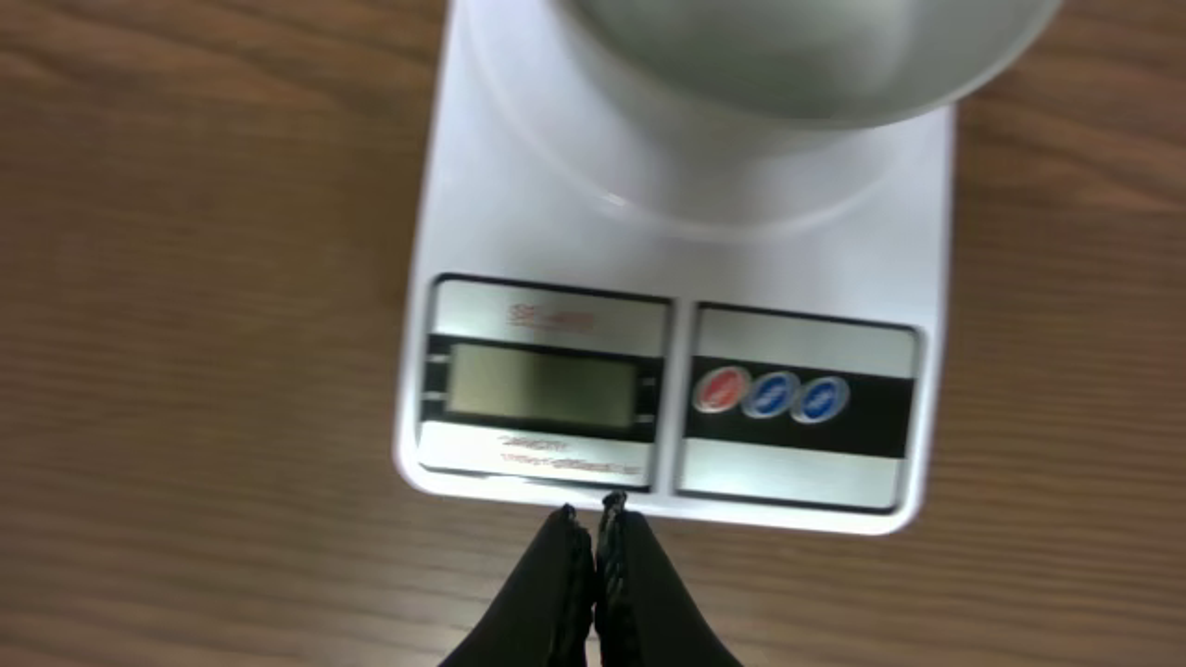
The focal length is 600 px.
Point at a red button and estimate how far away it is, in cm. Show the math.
Position in the image: (723, 388)
Opposite edges: (695, 390), (747, 390)
Size in the image = 747 - 695 = 52 px
Real size: about 1.5 cm
Distance from the camera = focal length * real size / size in the image = 600 * 1.5 / 52 = 17.3 cm
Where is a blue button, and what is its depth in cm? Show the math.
Position in the image: (821, 401)
Opposite edges: (795, 400), (847, 400)
Size in the image = 847 - 795 = 52 px
Real size: about 1.5 cm
Distance from the camera = focal length * real size / size in the image = 600 * 1.5 / 52 = 17.3 cm
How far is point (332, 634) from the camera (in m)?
0.175
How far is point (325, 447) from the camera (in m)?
0.180
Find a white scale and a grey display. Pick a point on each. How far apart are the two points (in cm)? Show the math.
White scale: pixel (677, 289), depth: about 16.9 cm
Grey display: pixel (508, 382), depth: about 16.7 cm
Difference in the image plane: about 5.4 cm
Depth difference = 16.9 - 16.7 = 0.2 cm
Total distance = sqrt(difference in the image plane^2 + depth difference^2) = sqrt(5.4^2 + 0.2^2) = 5.4 cm
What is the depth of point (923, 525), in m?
0.188
